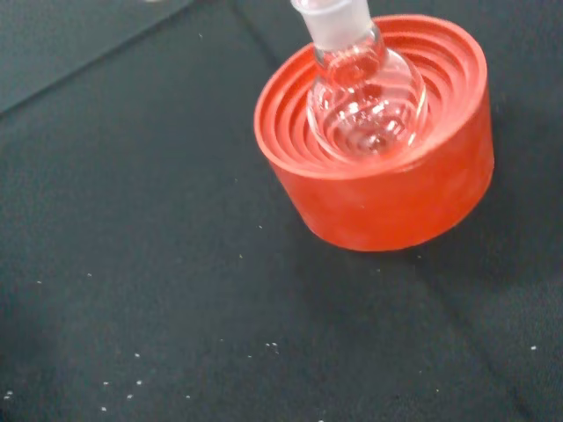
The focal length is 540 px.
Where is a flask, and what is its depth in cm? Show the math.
Location: (366, 98)
Edges: (314, 82), (415, 68)
Size in pixels = √((415 - 314)² + (82 - 68)²) = 102 px
Real size ≈ 4.1 cm
Distance = focal length × real size / size in pixels = 540 × 4.1 / 102 = 21.7 cm
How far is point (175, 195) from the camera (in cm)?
29.4
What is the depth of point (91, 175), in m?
0.332
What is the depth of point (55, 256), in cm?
29.8
